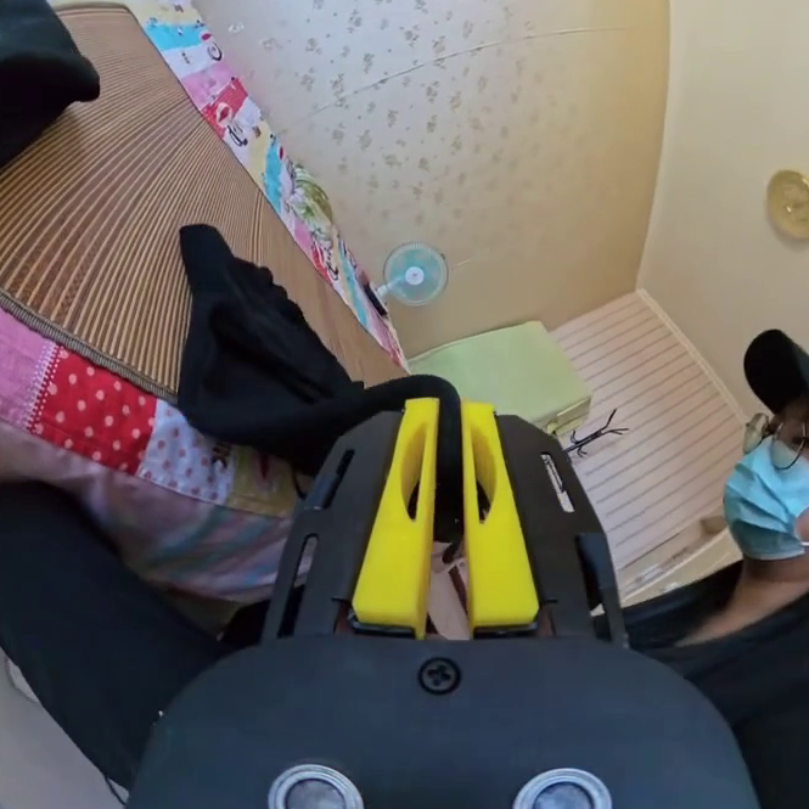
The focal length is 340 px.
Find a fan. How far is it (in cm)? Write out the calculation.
Pixel: (415, 273)
Edges: (408, 304), (419, 243)
Size in pixels = sqrt((419 - 408)**2 + (304 - 243)**2) = 62 px
Real size ~ 42.0 cm
Depth = focal length * real size / size in pixels = 340 * 42.0 / 62 = 230.3 cm
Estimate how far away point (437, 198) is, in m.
2.11
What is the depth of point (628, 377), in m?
3.53
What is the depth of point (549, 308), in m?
3.51
